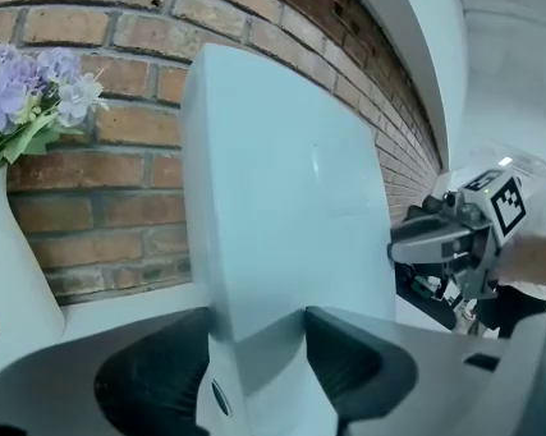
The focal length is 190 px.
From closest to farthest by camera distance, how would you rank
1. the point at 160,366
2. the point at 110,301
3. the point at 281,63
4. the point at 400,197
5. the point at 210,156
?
the point at 160,366
the point at 210,156
the point at 110,301
the point at 281,63
the point at 400,197

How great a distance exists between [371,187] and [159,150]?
26.4cm

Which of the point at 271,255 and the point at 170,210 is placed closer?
the point at 271,255

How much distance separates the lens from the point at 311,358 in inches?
3.50

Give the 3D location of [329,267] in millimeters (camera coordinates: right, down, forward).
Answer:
(35, 31, 118)

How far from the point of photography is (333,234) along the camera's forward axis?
12.3 cm

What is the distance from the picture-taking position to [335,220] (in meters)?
0.127

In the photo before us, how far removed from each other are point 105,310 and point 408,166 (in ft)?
4.727

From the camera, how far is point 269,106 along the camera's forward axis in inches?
4.10

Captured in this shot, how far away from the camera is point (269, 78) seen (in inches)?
4.24

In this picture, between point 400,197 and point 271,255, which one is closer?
point 271,255

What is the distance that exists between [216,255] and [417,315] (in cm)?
57.0

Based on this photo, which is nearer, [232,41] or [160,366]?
[160,366]

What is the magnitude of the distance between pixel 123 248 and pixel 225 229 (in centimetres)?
26.9

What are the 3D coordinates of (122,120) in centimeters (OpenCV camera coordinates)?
(-18.8, -12.3, 18.6)

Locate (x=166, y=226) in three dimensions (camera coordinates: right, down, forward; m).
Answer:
(-0.170, 0.015, 0.285)

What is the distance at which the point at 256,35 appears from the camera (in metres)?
0.239

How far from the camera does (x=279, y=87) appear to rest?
110mm

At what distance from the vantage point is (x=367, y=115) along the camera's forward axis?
531 mm

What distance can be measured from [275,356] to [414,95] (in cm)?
117.6

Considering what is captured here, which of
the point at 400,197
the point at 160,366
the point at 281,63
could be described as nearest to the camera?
the point at 160,366

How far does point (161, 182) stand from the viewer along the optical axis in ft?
0.828

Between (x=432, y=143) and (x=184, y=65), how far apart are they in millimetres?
1977
